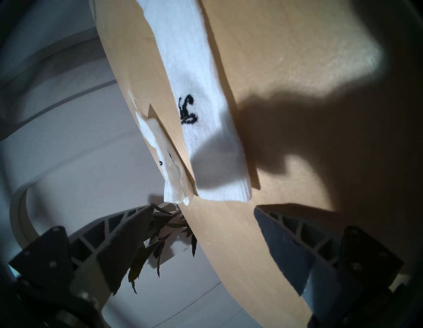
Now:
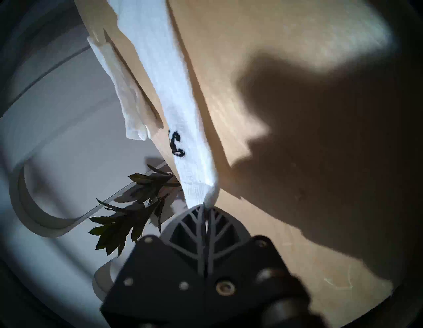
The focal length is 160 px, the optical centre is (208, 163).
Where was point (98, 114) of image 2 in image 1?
[108, 149]
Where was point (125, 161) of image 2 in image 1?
[129, 197]
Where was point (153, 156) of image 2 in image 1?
[157, 194]
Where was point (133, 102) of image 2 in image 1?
[178, 176]
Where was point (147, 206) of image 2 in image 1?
[147, 246]
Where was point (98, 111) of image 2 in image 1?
[109, 146]
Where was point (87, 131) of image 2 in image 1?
[95, 164]
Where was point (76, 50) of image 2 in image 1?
[93, 85]
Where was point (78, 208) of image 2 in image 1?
hidden
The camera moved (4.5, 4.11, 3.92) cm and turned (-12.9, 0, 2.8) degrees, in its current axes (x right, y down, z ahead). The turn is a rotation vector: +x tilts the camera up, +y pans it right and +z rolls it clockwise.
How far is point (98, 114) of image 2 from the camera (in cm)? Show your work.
In image 1: (108, 149)
Lens distortion: too large to triangulate
Depth by eye ≈ 143.3 cm
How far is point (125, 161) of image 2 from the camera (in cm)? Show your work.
In image 1: (129, 197)
Lens distortion: small
Without the rotation = (129, 197) rotated by (12.9, 0, -2.8) degrees = (132, 164)
Shift in x = 132 - 125 = 7 px, too small to triangulate
Depth by eye ≈ 159.7 cm
